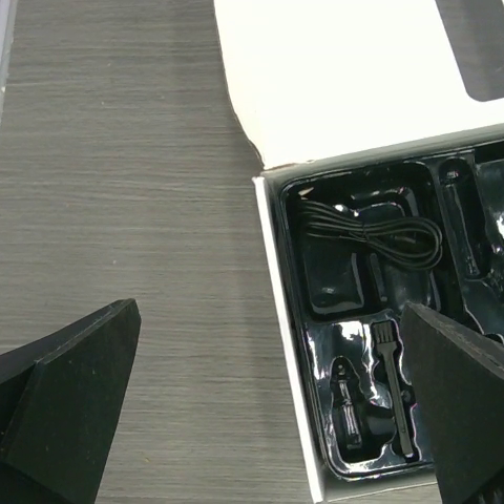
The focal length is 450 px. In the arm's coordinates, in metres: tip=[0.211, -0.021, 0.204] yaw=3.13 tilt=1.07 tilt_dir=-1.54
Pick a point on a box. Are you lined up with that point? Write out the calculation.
Box: at (371, 83)
Going straight down, the gripper lands at: (288, 324)
Gap right in the picture ≈ 0.057 m
Gap up in the picture ≈ 0.160 m
Picture right, in the arm's axes = (cos(yaw), sin(yaw)) = (cos(3.13), sin(3.13)) = (-1.000, 0.012)
Picture up, in the arm's axes = (-sin(yaw), cos(yaw)) = (-0.012, -1.000)
Move = gap right × picture right + gap up × picture up = 0.057 × (-1.000, 0.012) + 0.160 × (-0.012, -1.000) = (-0.059, -0.159) m
Goal = tip + move = (0.211, -0.021) + (-0.059, -0.159) = (0.152, -0.180) m
Distance to move = √((-0.059)² + (-0.159)²) = 0.170 m
Lined up (within 0.02 m)? 0.170 ≥ 0.02, so no
